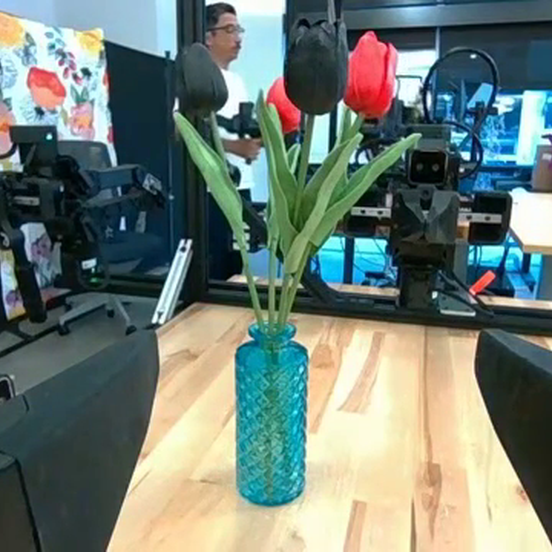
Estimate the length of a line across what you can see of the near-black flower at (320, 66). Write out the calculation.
Actual size ≈ 3.2 cm
Opposite edges: (285, 65), (347, 68)
Size in the image = √((347 - 285)² + (68 - 65)²) = 62 px
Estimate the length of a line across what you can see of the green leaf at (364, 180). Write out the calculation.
Actual size ≈ 8.9 cm
Opposite edges: (310, 240), (403, 138)
Size in the image = √((403 - 310)² + (240 - 138)²) = 138 px
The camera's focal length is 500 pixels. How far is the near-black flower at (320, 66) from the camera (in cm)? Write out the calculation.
Depth = focal length · actual size / size in the image = 500 · 3.2 / 62 = 25.8 cm
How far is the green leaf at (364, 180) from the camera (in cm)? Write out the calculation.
Depth = focal length · actual size / size in the image = 500 · 8.9 / 138 = 32.2 cm
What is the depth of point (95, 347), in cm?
265.8
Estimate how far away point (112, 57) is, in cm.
319.5
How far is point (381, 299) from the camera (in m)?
0.804
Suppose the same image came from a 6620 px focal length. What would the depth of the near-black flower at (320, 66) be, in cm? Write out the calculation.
Depth = focal length · actual size / size in the image = 6620 · 3.2 / 62 = 341.7 cm
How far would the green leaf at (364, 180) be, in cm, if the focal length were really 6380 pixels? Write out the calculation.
Depth = focal length · actual size / size in the image = 6380 · 8.9 / 138 = 411.5 cm
